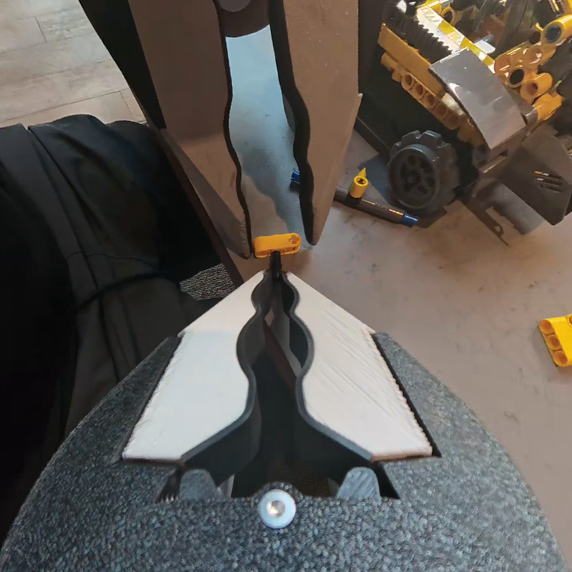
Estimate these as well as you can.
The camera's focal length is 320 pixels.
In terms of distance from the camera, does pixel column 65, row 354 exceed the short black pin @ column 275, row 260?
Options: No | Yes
Yes
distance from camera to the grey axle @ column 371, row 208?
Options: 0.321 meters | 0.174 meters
0.174 meters
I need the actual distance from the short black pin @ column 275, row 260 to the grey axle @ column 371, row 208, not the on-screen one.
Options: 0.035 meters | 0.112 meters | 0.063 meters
0.063 meters
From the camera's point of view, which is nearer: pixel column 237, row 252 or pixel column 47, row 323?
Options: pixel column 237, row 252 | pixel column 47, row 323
pixel column 237, row 252
